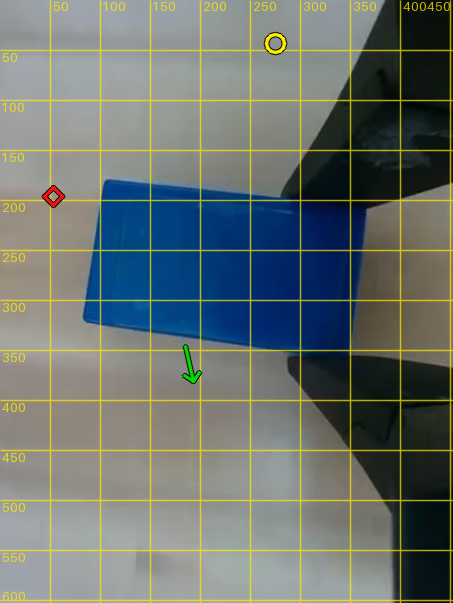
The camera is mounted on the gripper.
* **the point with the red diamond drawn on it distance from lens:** 12.6 centimeters
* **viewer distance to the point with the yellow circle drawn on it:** 12.6 centimeters
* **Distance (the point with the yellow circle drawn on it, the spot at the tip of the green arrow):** 9.9 centimeters
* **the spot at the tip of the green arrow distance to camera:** 11.6 centimeters
